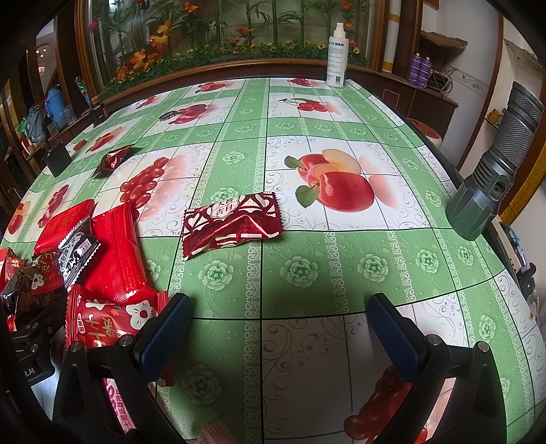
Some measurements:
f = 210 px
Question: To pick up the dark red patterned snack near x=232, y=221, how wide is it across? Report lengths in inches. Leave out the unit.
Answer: 1.2

